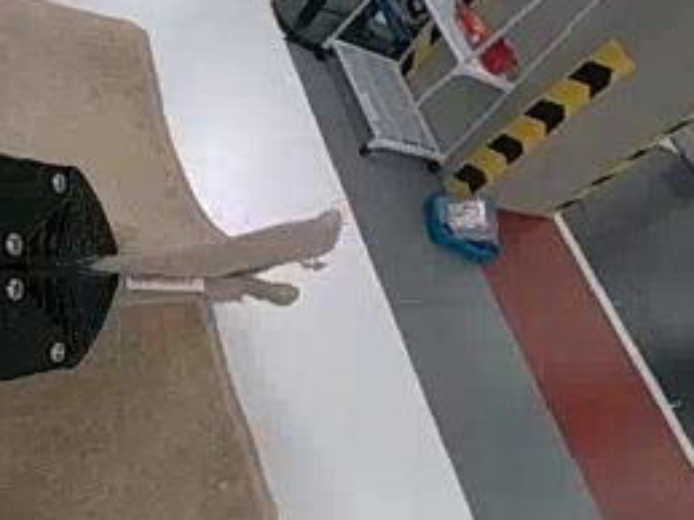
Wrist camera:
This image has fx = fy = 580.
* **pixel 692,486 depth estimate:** 2.382 metres
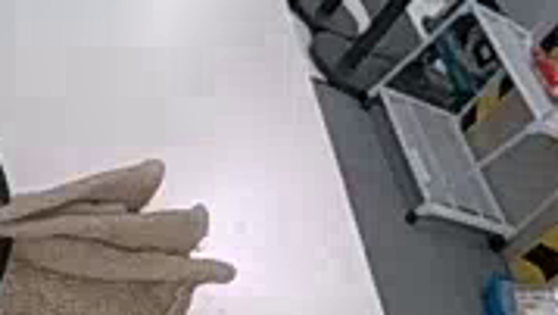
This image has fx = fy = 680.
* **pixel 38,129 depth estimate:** 0.367 metres
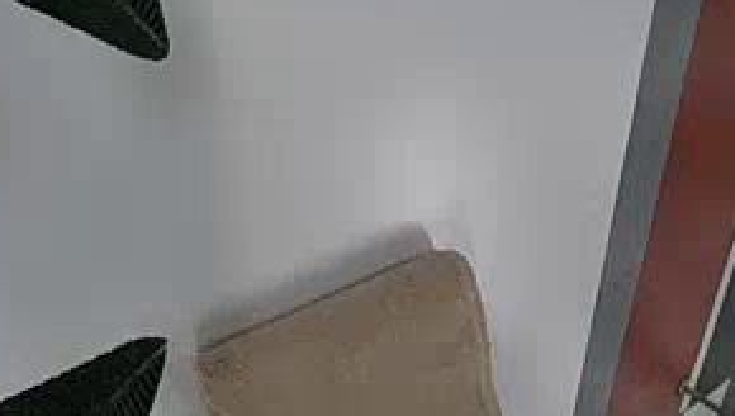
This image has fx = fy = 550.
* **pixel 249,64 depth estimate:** 0.258 metres
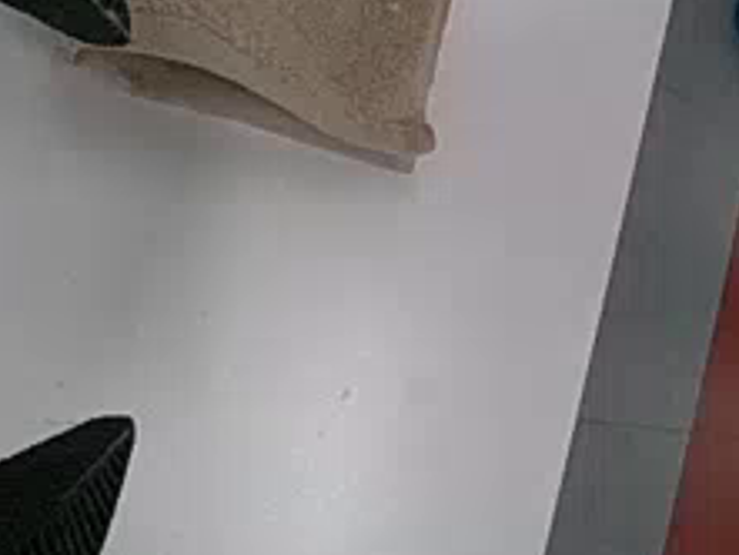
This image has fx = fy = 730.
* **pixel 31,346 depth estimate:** 0.250 metres
